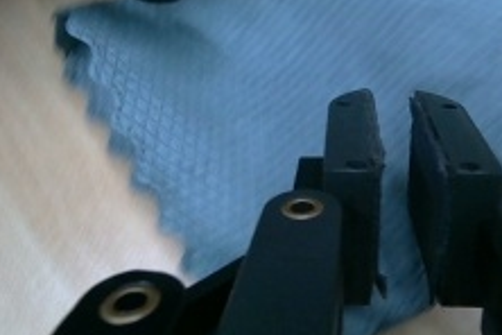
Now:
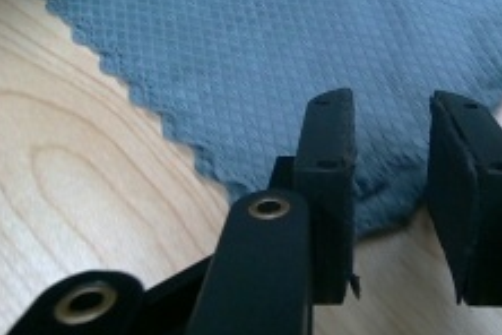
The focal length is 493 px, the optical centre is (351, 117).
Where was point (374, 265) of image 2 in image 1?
hidden
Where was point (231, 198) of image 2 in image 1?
hidden
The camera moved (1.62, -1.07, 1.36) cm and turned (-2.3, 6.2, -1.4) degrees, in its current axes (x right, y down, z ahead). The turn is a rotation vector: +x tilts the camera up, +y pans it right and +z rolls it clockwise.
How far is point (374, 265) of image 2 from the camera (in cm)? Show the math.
In image 1: hidden, so can't triangulate
Estimated depth ≈ 10.5 cm
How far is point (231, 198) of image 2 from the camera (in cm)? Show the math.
In image 1: hidden, so can't triangulate
Estimated depth ≈ 11.1 cm
